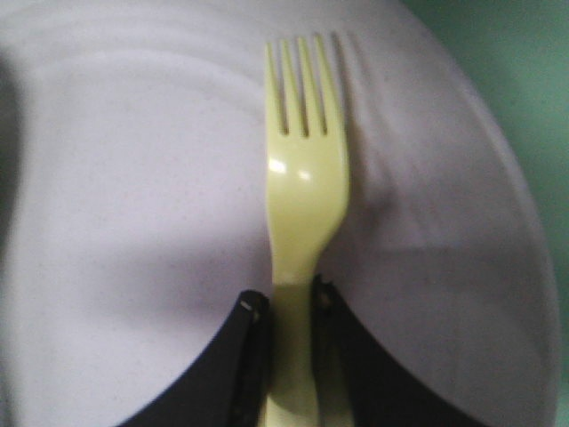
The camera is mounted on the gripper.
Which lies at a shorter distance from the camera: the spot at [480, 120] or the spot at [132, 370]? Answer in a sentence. The spot at [480, 120] is closest.
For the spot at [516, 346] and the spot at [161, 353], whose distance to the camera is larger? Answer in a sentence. The spot at [161, 353] is the farther one.
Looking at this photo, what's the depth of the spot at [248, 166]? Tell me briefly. Around 127 millimeters.
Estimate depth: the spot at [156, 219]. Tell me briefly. Looks like 132 millimeters.
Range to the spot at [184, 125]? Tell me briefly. Looks like 128 millimeters.
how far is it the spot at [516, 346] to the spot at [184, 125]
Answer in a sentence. That's roughly 109 millimeters.
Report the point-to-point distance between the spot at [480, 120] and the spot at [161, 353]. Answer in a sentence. The distance is about 115 millimeters.
